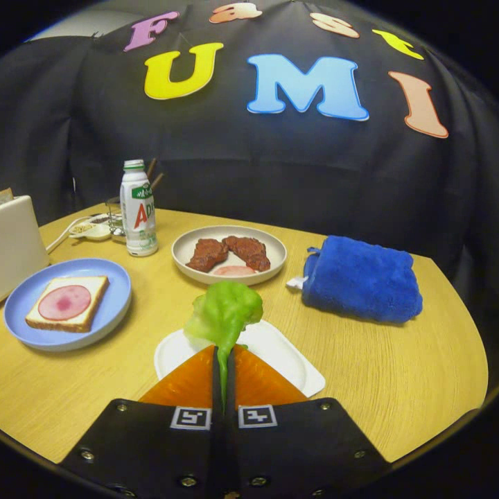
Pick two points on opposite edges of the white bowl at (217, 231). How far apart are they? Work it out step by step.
Actual size ≈ 20.6 cm
Edge pixels: (171, 253), (285, 256)
Apparent size = √((285 − 171)² + (256 − 253)²) = 114 px
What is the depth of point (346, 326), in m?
0.258
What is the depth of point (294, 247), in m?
0.474
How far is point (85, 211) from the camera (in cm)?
70.8
